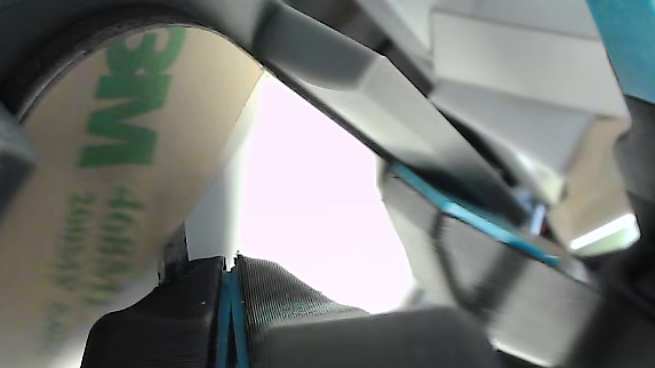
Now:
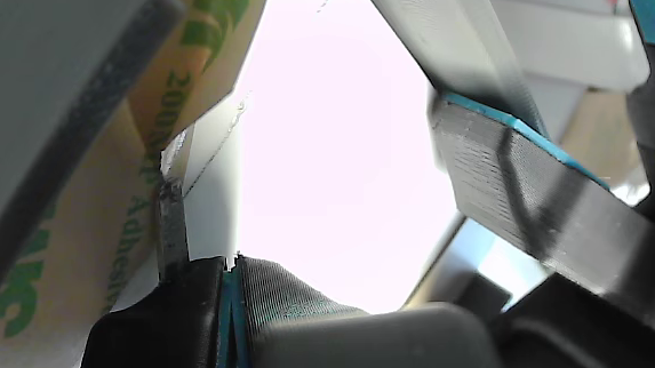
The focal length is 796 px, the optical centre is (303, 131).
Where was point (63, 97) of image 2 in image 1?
out of view
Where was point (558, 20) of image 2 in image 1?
[564, 47]
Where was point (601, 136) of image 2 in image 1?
[609, 165]
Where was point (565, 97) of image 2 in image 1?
[572, 125]
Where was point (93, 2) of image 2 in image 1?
out of view
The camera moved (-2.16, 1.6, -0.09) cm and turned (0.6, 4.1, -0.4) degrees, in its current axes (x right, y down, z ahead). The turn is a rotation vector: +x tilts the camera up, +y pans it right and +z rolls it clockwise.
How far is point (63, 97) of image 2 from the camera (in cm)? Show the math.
Same point in image 1: out of view, so can't triangulate
Estimated depth ≈ 7.3 cm
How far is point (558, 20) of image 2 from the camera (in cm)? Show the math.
Same point in image 1: (564, 47)
Lens distortion: too large to triangulate
Estimated depth ≈ 30.4 cm
